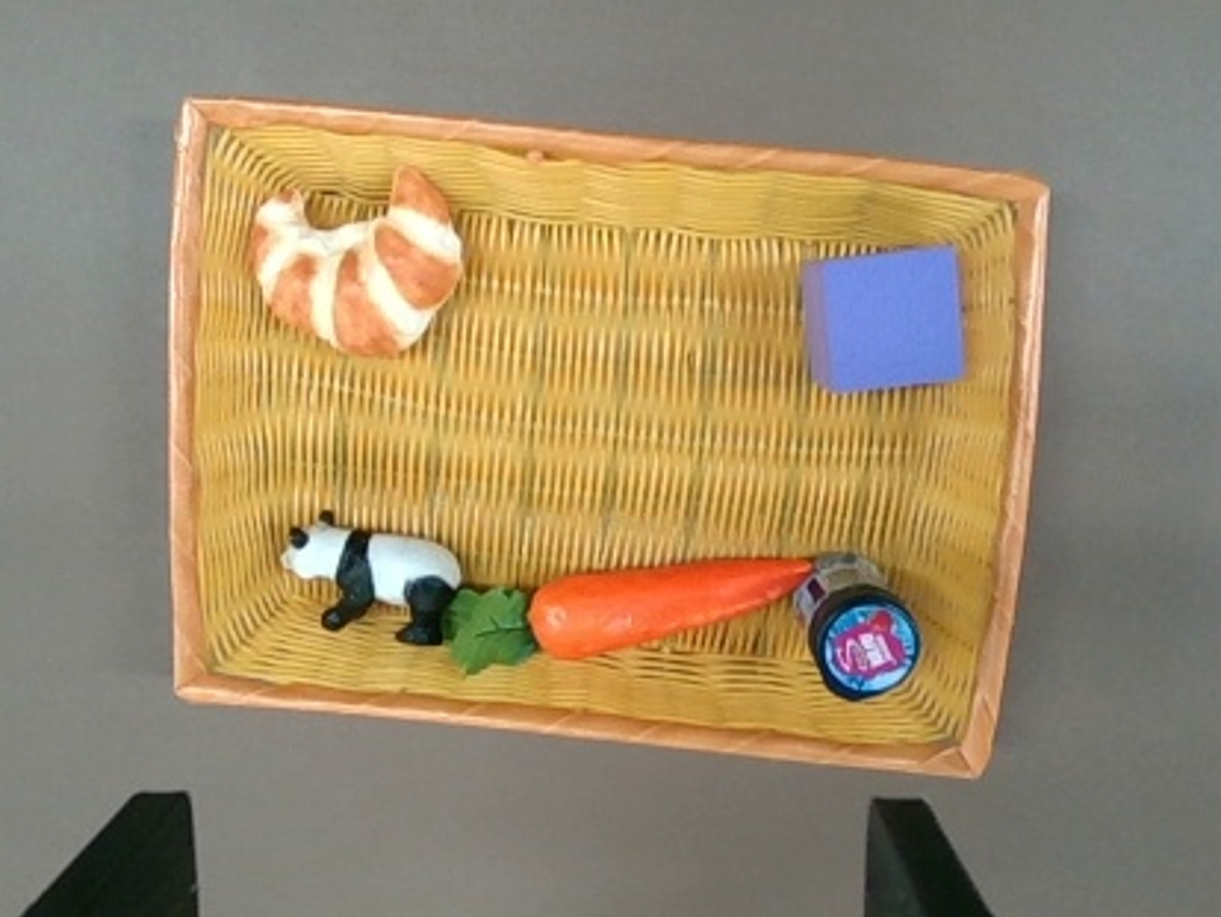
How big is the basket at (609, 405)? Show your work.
Actual size ≈ 39.6 cm
Edge pixels: (171, 395), (1028, 477)
Size in pixels = √((1028 - 171)² + (477 - 395)²) = 861 px
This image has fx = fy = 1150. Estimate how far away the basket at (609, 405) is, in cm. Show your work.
Distance from the camera = focal length × actual size / size in pixels = 1150 × 39.6 / 861 = 52.9 cm
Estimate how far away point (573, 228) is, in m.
0.575
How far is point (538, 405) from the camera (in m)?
0.586
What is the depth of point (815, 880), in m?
0.619
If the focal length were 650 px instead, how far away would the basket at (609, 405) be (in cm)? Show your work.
Distance from the camera = focal length × actual size / size in pixels = 650 × 39.6 / 861 = 29.9 cm
